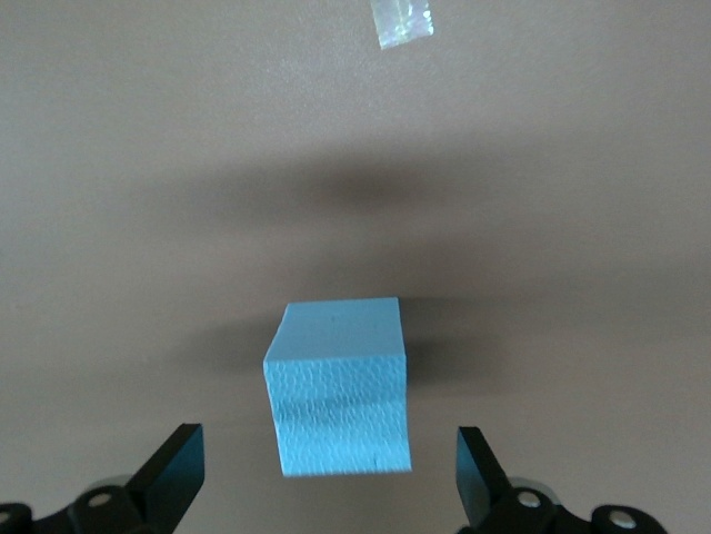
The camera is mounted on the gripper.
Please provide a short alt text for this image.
A blue block on a grey surface in front of an open black gripper.

How much distance separates the camera from the surface at <372, 326>?
About 20.1 cm from the camera.

Find the depth of the surface at <298, 246>.
Looks like 22.8 cm.

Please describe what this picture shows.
A light blue foam-like block rests on a plain grey surface between two black gripper fingers, with a small shiny, translucent piece of material at the top edge.

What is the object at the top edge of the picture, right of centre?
A piece of shiny, translucent material

The cube near <339, 387> and the surface at <467, 160>: which one is nearer to the camera?
It's the cube near <339, 387>.

How far is the surface at <140, 85> from where the picture was taken?
The surface at <140, 85> sits about 20.1 cm away.

